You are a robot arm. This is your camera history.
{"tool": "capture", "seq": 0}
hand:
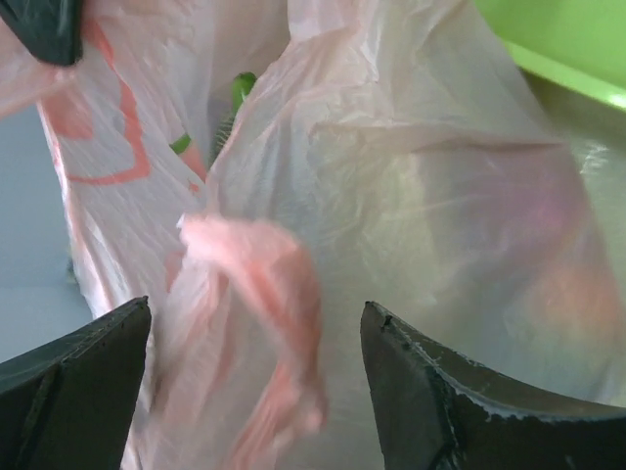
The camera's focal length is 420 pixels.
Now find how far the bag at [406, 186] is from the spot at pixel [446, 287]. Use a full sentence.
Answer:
The distance separating the spot at pixel [446, 287] and the bag at [406, 186] is roughly 51 mm.
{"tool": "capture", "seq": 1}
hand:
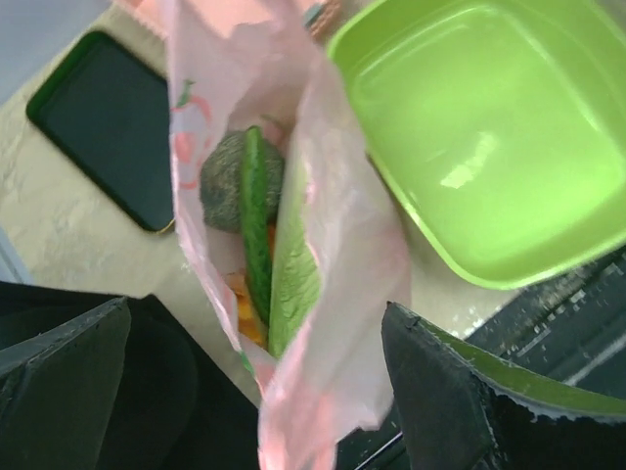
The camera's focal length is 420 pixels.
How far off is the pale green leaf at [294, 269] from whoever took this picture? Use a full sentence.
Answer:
The estimated depth of the pale green leaf at [294, 269] from the camera is 422 mm.
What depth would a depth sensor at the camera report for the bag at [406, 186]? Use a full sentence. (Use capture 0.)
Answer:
In camera coordinates, the bag at [406, 186] has a depth of 204 mm.
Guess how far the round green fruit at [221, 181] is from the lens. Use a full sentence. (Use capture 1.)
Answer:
Measured from the camera, the round green fruit at [221, 181] is 415 mm away.
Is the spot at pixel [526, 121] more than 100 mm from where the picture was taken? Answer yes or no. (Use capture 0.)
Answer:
Yes
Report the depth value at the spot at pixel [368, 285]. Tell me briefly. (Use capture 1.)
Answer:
The spot at pixel [368, 285] sits 366 mm from the camera.
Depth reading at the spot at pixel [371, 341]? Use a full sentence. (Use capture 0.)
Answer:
In camera coordinates, the spot at pixel [371, 341] has a depth of 135 mm.
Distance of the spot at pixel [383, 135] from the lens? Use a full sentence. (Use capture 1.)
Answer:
In camera coordinates, the spot at pixel [383, 135] has a depth of 544 mm.
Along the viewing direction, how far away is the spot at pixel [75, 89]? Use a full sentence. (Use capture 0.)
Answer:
Along the camera's viewing axis, the spot at pixel [75, 89] is 147 mm out.
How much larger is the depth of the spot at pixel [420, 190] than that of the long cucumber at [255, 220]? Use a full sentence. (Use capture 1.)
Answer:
The front-to-back separation from the long cucumber at [255, 220] back to the spot at pixel [420, 190] is 98 mm.
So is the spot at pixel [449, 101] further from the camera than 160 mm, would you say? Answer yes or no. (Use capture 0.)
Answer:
Yes
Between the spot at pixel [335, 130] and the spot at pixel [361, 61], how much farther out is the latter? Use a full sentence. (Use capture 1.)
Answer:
Measured from the camera, the spot at pixel [361, 61] sits behind the spot at pixel [335, 130] by 187 mm.
